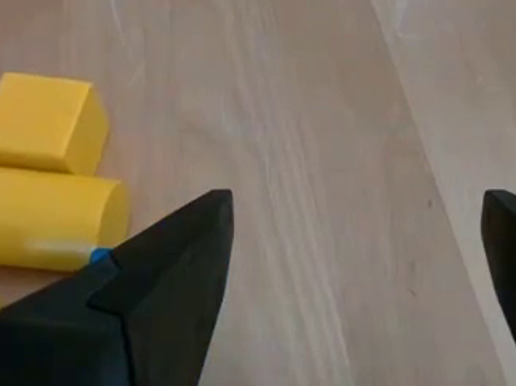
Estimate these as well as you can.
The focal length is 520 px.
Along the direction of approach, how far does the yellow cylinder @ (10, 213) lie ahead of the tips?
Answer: 3.8 cm forward.
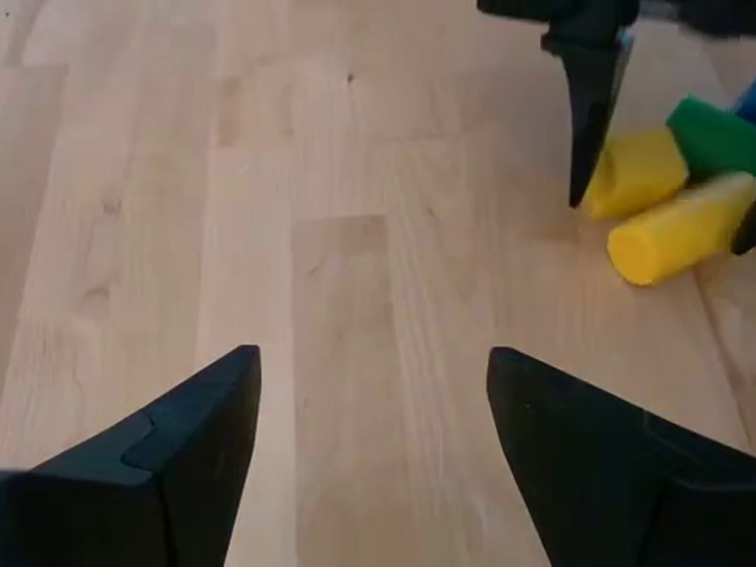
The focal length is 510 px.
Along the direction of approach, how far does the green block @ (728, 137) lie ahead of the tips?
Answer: 14.4 cm forward.
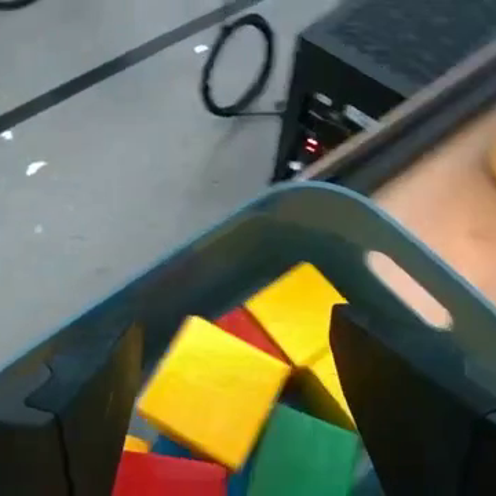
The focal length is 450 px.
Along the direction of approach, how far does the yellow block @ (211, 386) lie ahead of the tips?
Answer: 1.3 cm forward.
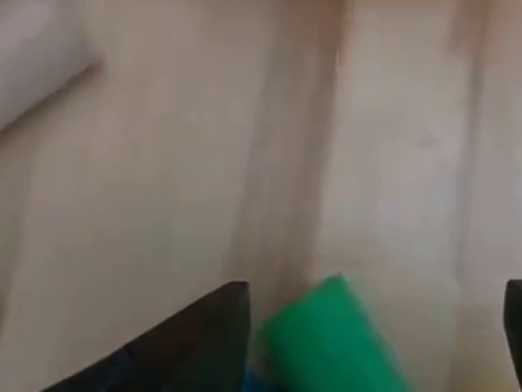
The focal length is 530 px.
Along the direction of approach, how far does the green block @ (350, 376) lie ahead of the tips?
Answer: 1.4 cm forward.
